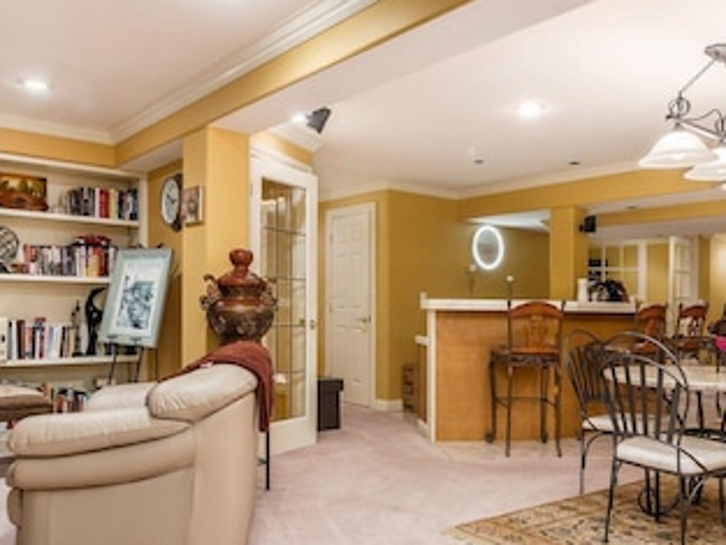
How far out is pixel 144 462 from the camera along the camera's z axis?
8.02 ft

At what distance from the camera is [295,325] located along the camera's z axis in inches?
203

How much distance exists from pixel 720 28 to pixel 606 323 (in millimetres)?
3028

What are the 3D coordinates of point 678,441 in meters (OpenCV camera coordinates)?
(1.32, 0.71, 2.72)

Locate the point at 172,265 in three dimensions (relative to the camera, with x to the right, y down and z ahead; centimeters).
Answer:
(-142, -4, 505)

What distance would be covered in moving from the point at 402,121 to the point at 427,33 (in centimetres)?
233

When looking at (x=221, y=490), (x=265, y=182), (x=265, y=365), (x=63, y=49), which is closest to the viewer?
(x=221, y=490)

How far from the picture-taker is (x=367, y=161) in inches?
251

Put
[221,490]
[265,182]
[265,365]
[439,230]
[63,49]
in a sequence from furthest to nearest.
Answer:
[439,230] > [265,182] > [63,49] > [265,365] > [221,490]

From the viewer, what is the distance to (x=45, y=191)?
17.9 ft

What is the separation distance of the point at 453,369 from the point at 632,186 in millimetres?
2562

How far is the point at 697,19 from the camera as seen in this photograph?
10.7ft

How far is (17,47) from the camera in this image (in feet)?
12.3

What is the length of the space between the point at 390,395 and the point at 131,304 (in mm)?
3120

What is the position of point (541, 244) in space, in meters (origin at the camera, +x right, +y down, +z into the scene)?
(2.52, -0.37, 9.36)

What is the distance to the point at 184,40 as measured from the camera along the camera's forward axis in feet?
11.9

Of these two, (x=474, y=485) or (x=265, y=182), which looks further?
(x=265, y=182)

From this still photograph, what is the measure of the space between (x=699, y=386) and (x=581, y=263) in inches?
165

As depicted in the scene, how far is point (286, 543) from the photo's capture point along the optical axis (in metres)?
2.96

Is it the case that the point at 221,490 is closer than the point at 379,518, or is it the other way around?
the point at 221,490

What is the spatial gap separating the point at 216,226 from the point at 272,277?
2.64 feet

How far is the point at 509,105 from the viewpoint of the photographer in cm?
471

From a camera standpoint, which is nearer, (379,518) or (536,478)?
(379,518)
